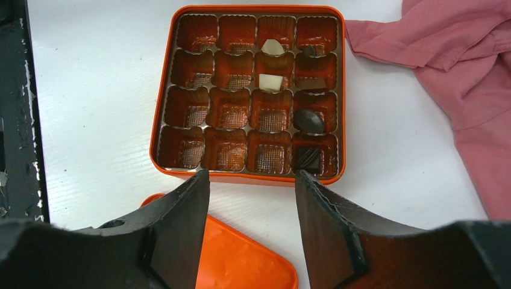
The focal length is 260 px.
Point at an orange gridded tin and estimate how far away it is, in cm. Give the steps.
Location: (226, 130)
Opposite edges: (158, 95), (344, 95)
Apparent span = 344 - 158 = 186 px
Real span: about 18.5 cm
Distance from the camera = focal length * real span / apparent span = 260 * 18.5 / 186 = 25.9 cm
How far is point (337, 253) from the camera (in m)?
0.075
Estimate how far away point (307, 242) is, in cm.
11.7
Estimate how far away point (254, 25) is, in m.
0.290
